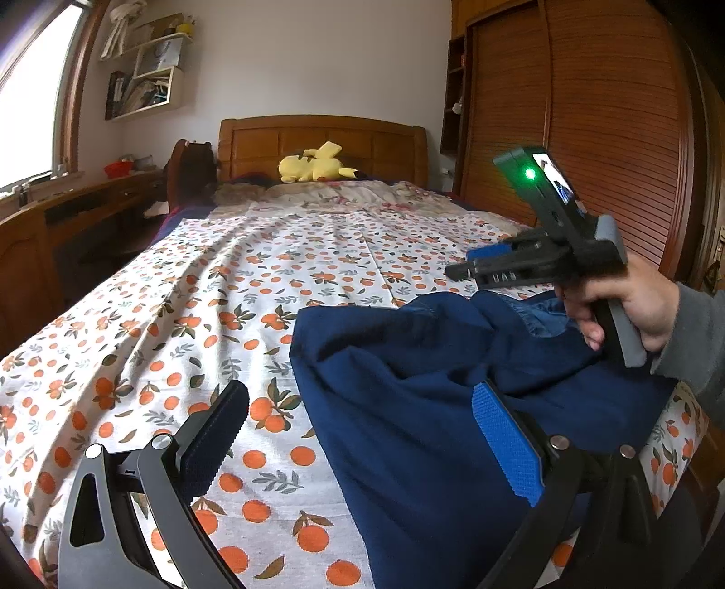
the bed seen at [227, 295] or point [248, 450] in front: point [248, 450]
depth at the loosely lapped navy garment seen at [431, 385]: 9.5 in
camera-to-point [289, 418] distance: 9.5 in
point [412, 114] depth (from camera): 68.9 in
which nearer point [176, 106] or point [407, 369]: point [407, 369]
